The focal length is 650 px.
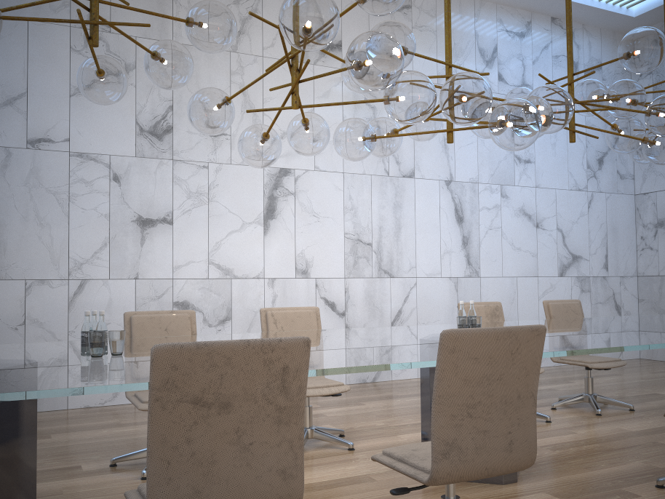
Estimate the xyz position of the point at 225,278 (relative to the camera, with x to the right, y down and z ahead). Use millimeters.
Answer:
(-1157, 318, 6980)

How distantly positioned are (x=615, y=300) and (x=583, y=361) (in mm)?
4272

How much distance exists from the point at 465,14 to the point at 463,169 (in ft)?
6.87

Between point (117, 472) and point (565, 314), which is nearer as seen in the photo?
point (117, 472)

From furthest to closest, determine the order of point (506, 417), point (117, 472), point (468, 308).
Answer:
point (468, 308) > point (117, 472) > point (506, 417)

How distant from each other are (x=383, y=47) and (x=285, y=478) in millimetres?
1951

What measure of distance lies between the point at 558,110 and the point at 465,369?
6.41ft

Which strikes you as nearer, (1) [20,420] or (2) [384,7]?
(1) [20,420]

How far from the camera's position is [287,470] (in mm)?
2058

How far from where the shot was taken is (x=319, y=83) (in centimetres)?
760

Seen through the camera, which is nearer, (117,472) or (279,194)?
(117,472)

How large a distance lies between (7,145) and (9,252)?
102cm

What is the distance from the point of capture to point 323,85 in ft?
25.0

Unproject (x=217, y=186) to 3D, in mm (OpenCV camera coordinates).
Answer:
(-1237, -679, 7004)

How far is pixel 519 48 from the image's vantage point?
898cm

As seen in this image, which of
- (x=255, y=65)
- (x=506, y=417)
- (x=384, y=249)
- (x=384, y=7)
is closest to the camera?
(x=506, y=417)

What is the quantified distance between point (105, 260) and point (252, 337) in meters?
2.97

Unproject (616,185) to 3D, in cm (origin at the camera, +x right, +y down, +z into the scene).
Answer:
(429, -97, 967)

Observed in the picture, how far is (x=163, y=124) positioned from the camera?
6794 mm

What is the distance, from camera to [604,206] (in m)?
9.53

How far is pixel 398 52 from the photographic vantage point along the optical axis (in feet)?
9.96

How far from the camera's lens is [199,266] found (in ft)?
22.5

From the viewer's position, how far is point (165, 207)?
22.1 feet
